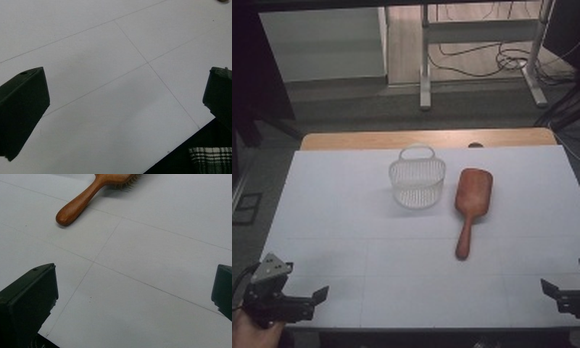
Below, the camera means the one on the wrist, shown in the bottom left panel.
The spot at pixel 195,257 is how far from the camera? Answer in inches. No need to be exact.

Approx. 8in

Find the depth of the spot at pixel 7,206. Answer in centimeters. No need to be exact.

Approx. 31cm

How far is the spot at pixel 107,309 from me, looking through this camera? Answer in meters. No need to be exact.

Approx. 0.19m

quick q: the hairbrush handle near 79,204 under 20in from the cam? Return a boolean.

True

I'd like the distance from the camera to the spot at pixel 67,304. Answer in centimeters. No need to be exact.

Approx. 20cm

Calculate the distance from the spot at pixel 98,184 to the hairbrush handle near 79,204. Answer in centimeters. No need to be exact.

Approx. 5cm

